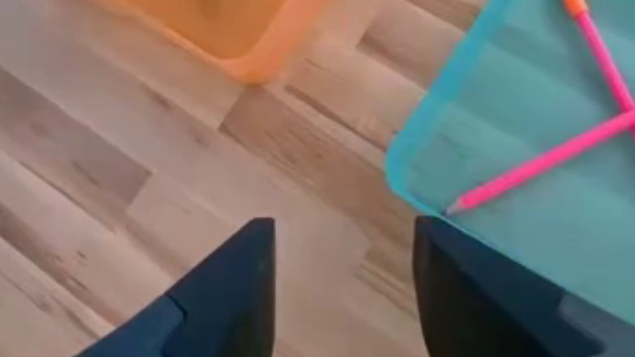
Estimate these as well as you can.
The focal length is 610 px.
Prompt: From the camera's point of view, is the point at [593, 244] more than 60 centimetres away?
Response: No

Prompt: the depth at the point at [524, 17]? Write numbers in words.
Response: Thirty-seven centimetres

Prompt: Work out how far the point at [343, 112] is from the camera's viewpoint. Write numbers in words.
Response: Thirty-seven centimetres

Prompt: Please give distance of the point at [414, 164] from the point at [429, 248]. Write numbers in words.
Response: Twenty-seven centimetres

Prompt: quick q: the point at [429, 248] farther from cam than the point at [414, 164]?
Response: No

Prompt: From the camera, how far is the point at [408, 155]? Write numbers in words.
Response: Thirty-six centimetres

